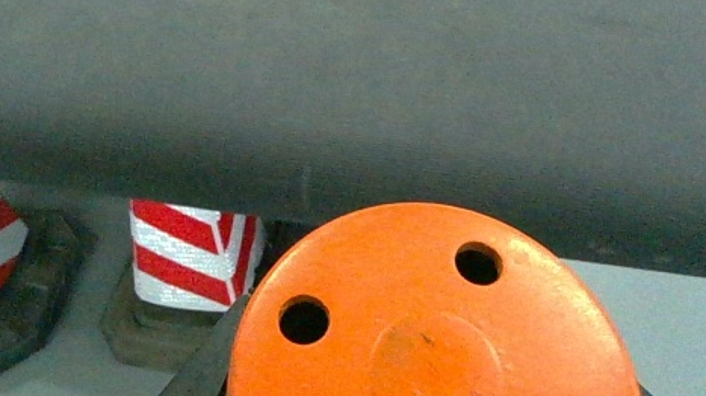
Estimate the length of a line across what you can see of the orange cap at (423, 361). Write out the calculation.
Real size ≈ 4.4 cm
Endpoints: (232, 361), (629, 361)
Apparent size = 629 - 232 = 397 px
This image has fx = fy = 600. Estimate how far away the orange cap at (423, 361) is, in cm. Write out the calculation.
Distance from the camera = focal length * real size / apparent size = 600 * 4.4 / 397 = 6.6 cm
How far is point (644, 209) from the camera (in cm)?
36.9
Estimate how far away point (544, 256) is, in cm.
7.1
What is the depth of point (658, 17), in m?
0.493
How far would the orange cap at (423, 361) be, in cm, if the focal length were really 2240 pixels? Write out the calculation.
Distance from the camera = focal length * real size / apparent size = 2240 * 4.4 / 397 = 24.8 cm
